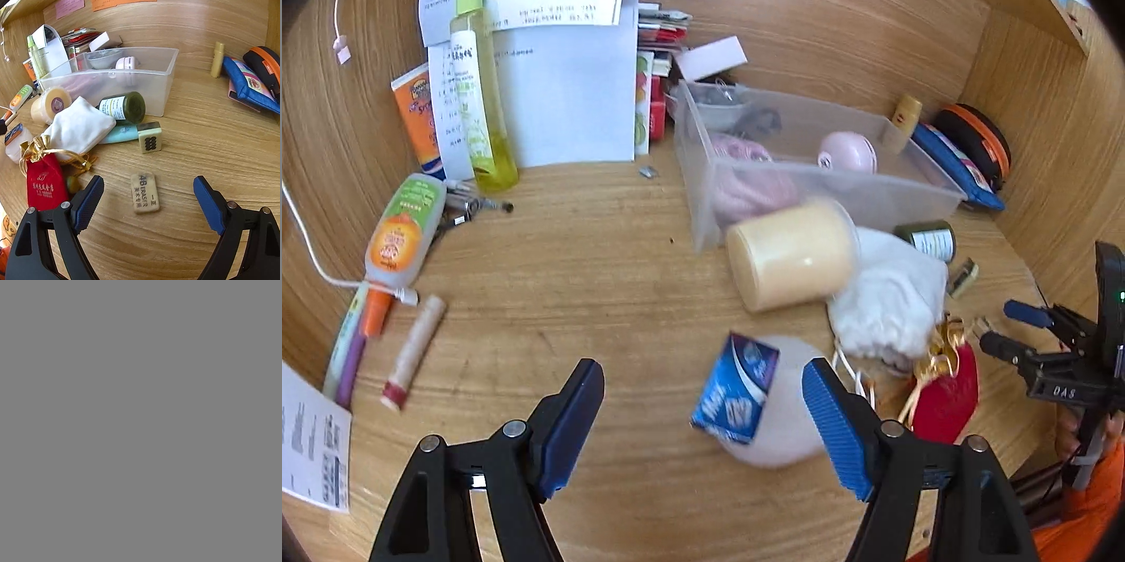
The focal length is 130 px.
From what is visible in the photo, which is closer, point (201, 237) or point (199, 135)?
point (201, 237)

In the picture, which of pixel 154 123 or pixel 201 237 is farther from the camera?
pixel 154 123

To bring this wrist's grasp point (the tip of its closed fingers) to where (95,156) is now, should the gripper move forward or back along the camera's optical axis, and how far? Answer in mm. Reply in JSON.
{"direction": "forward", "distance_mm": 30}

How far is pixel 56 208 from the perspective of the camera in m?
0.06

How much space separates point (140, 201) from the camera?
0.11 metres

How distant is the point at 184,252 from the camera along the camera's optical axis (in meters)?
0.08

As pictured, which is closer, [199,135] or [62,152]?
[62,152]

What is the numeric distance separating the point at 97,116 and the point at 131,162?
0.07 meters

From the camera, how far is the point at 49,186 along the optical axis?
0.363 feet

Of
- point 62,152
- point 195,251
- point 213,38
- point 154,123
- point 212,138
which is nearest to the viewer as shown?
point 195,251

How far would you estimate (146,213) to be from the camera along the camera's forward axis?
0.361 feet

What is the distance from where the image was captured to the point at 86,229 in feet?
0.34

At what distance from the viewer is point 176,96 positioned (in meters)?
0.23

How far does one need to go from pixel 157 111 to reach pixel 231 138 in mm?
117

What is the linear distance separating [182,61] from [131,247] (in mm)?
426

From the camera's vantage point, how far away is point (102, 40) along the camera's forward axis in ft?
0.92

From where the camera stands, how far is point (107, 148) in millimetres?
167

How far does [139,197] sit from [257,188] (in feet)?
0.47

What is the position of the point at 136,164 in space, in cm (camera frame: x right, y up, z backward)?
(-0.4, -2.8, -14.8)

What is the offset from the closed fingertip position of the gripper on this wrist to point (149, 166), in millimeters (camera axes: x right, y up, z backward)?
(2, 11, -18)

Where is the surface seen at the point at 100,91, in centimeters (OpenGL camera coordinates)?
(-6.1, 7.5, -18.9)

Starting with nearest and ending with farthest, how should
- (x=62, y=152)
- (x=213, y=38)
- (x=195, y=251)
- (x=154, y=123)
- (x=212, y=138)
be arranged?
(x=195, y=251), (x=62, y=152), (x=154, y=123), (x=212, y=138), (x=213, y=38)

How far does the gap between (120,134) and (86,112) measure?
51 mm

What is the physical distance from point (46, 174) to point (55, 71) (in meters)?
0.24

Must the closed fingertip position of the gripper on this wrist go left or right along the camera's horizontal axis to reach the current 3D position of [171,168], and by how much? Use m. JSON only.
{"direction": "right", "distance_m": 0.025}

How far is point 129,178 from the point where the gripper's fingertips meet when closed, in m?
0.02

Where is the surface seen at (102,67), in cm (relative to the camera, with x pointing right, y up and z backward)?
(-10.5, 19.9, -32.2)
